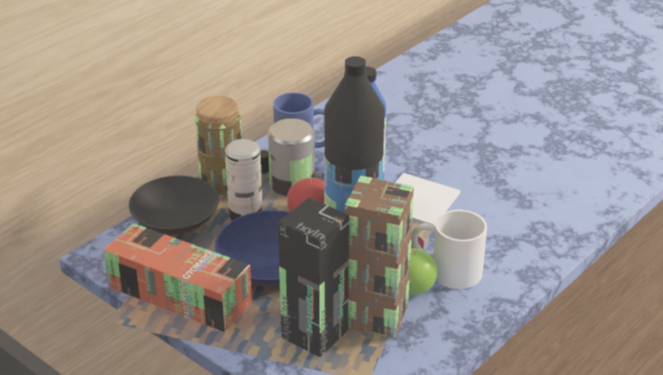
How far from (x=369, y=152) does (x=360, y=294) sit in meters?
0.214

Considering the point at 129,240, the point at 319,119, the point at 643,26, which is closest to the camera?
the point at 129,240

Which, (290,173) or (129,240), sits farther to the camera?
(290,173)

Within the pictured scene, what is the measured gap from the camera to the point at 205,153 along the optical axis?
187.3 cm

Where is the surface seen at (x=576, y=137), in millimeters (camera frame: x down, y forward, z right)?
(-88, 2059, 429)

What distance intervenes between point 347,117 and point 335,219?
194mm

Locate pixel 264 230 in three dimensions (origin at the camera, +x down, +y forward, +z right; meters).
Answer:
(0.066, 1.818, -0.103)

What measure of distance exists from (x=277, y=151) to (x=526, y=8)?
2.722ft

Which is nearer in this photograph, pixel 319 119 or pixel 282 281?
pixel 282 281

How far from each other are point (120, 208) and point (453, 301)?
82.8cm

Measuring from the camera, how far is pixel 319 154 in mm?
2015

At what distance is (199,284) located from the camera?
1628mm

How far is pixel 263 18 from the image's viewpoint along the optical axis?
7.817ft

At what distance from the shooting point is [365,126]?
166.6 centimetres

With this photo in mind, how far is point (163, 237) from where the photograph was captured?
5.618 ft

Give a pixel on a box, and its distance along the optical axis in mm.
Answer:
(313,276), 1534 mm

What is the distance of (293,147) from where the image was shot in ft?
6.075

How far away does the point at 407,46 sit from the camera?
9.313ft
